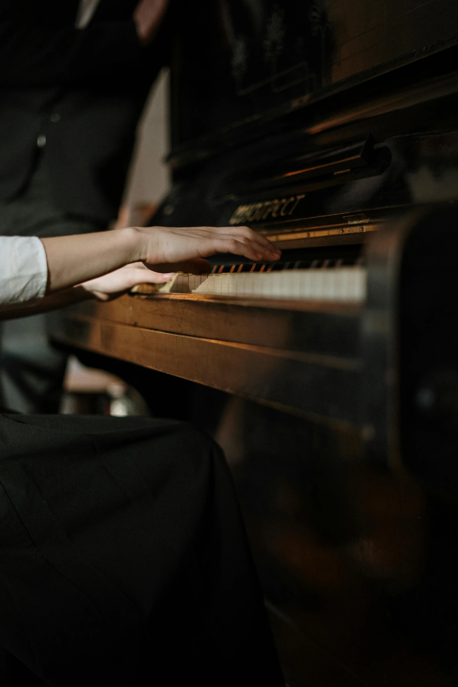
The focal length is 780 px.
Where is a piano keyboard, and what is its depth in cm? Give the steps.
Location: (274, 281)
Edges: (134, 287), (364, 281)
Size in pixels = √((364 − 134)² + (287 − 281)²) = 230 px
True size ≈ 26.0 cm
Distance = focal length × true size ÷ size in pixels = 780 × 26.0 ÷ 230 = 88.2 cm
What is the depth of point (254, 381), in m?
0.877
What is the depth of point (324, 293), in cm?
80.3
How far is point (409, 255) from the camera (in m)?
0.729
